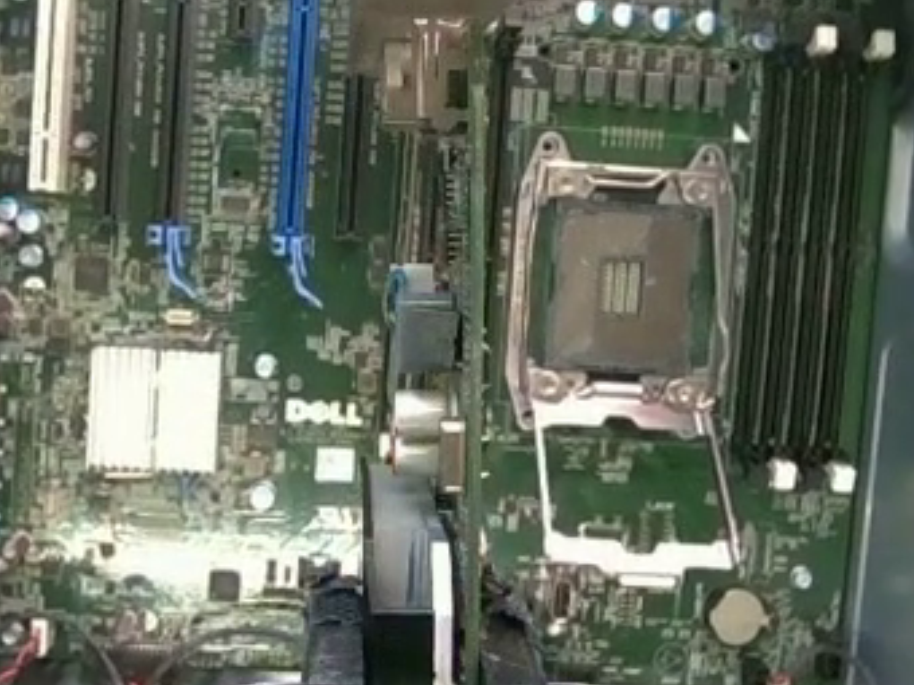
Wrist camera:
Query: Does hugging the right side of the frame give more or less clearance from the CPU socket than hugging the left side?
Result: less
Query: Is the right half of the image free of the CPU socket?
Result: no
